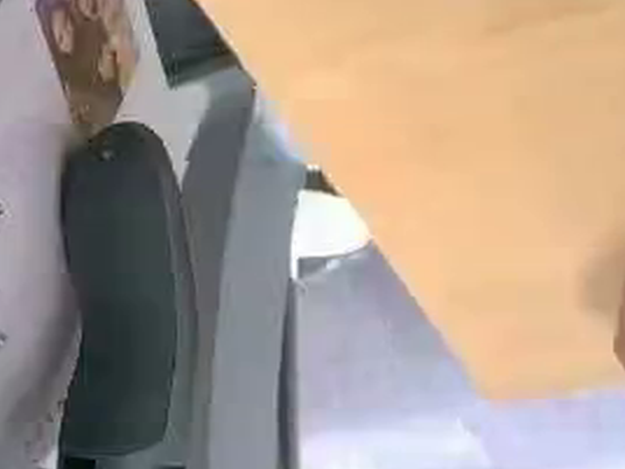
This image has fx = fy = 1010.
From the viewpoint, the spot at (451, 453) is farther than the spot at (353, 136) by approximately 263 centimetres.
The spot at (406, 346) has a depth from the camera of 238 centimetres.
Looking through the camera, the spot at (444, 106) is about 34 centimetres away.
Relative to the camera, the spot at (218, 215) sits at a depth of 137 centimetres.
